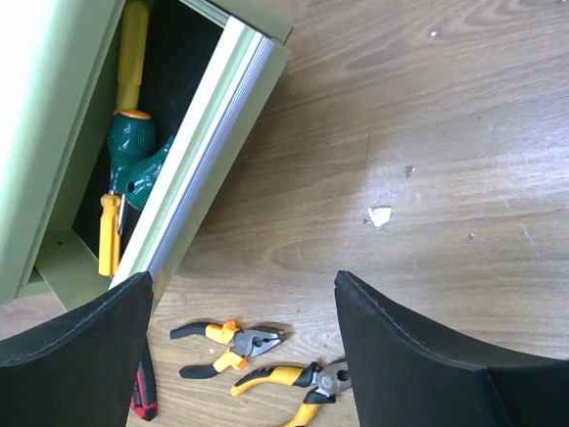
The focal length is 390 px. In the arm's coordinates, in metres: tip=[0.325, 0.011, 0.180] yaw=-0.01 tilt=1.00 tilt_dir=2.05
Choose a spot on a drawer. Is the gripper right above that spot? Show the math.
Drawer: pixel (217, 54)
Going straight down, the gripper lands at: (381, 249)
Offset right in the image ≈ -0.033 m
Offset up in the image ≈ 0.104 m
Image right, in the arm's axes = (cos(yaw), sin(yaw)) = (cos(-0.01), sin(-0.01)) = (1.000, -0.010)
Image up, in the arm's axes = (-sin(yaw), cos(yaw)) = (0.010, 1.000)
Move = offset right · image right + offset up · image up = -0.033 · (1.000, -0.010) + 0.104 · (0.010, 1.000) = (-0.032, 0.104) m
Target = tip + move = (0.325, 0.011) + (-0.032, 0.104) = (0.293, 0.115) m
Distance to move = √((-0.032)² + 0.104²) = 0.109 m
Lined up (within 0.02 m)? 0.109 ≥ 0.02, so no
